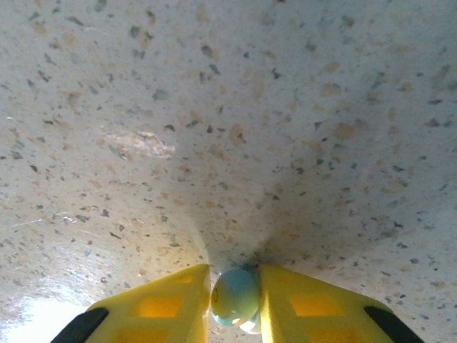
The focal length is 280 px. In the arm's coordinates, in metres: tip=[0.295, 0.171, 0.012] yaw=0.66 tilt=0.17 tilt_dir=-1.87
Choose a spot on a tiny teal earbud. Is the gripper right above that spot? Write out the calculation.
Tiny teal earbud: pixel (235, 294)
Where the gripper would land: (233, 278)
Error right in the picture ~ 0.002 m
Error up in the picture ~ 0.003 m
Picture right, in the arm's axes = (cos(yaw), sin(yaw)) = (cos(0.66), sin(0.66)) = (0.790, 0.613)
Picture up, in the arm's axes = (-sin(yaw), cos(yaw)) = (-0.613, 0.790)
Move = error right * picture right + error up * picture up = 0.002 * (0.790, 0.613) + 0.003 * (-0.613, 0.790) = (0.000, 0.004) m
New position = tip + move = (0.295, 0.171) + (0.000, 0.004) = (0.295, 0.175) m
Distance to move = sqrt(0.000**2 + 0.004**2) = 0.004 m
Lined up (within 0.02 m)? 0.004 < 0.02, so yes
